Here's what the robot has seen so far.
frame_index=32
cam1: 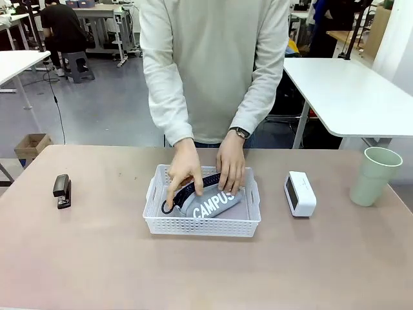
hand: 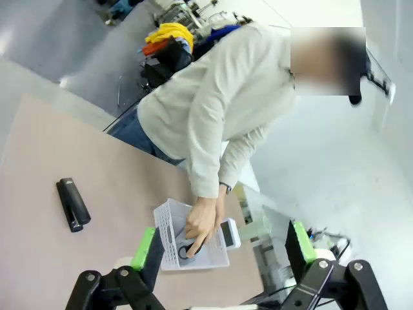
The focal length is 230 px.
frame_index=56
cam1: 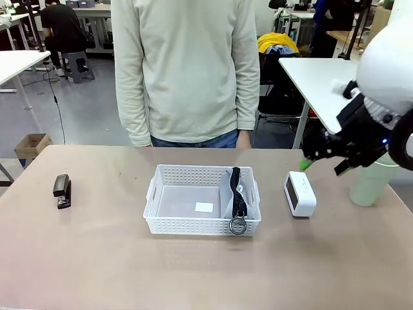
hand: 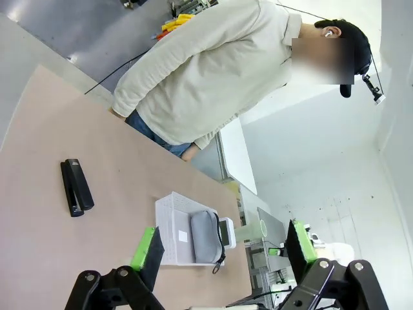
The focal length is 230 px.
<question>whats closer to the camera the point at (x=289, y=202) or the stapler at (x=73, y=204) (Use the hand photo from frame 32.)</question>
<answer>stapler at (x=73, y=204)</answer>
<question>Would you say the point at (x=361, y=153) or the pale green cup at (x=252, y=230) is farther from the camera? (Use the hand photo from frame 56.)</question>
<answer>point at (x=361, y=153)</answer>
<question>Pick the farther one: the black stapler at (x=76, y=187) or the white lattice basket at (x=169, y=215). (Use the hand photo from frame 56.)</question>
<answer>white lattice basket</answer>
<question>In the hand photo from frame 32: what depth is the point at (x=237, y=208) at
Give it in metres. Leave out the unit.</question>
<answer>1.29</answer>
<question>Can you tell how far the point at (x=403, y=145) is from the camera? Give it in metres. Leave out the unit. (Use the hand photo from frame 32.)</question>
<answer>2.34</answer>
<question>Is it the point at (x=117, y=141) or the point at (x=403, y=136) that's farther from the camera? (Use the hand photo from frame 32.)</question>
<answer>point at (x=403, y=136)</answer>
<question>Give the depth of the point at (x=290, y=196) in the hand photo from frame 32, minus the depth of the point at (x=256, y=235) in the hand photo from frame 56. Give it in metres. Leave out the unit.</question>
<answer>2.61</answer>
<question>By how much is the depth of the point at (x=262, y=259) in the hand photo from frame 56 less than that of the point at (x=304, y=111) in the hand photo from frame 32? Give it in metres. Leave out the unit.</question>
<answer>0.67</answer>
